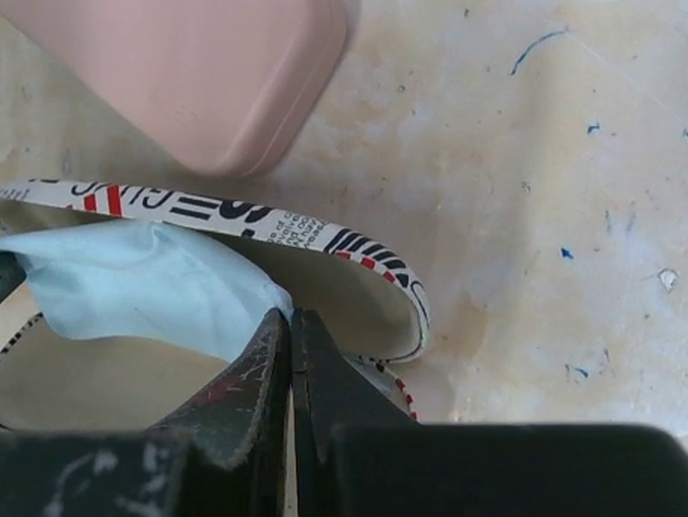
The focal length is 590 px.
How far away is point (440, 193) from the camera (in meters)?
0.183

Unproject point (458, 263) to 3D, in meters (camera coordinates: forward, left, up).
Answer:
(0.183, -0.035, -0.001)

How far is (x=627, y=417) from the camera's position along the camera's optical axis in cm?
17.0

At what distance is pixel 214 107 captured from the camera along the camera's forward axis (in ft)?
0.576

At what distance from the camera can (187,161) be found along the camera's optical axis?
0.598 feet

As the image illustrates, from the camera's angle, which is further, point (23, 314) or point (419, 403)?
point (23, 314)

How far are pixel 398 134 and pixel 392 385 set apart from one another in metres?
0.078

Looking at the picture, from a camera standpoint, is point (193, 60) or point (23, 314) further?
point (23, 314)

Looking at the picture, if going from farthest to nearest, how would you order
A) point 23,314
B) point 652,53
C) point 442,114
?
point 23,314 → point 442,114 → point 652,53

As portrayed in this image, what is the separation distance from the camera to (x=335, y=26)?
17.6 centimetres

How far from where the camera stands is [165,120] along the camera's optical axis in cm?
18.3

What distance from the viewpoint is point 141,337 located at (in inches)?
8.23

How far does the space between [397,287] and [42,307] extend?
12.8cm

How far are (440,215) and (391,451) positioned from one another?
0.505ft

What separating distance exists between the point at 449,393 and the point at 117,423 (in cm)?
11.1

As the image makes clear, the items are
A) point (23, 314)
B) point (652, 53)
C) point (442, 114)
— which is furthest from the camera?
point (23, 314)

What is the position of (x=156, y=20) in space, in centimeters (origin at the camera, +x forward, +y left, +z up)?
(17.9, 5.9, 7.5)

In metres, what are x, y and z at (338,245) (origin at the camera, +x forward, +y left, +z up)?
(0.143, 0.001, 0.003)

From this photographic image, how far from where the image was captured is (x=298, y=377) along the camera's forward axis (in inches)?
3.97

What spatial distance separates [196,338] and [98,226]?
47 mm

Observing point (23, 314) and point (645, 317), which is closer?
point (645, 317)

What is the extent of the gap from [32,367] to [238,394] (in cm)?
15.9

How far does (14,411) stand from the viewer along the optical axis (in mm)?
202
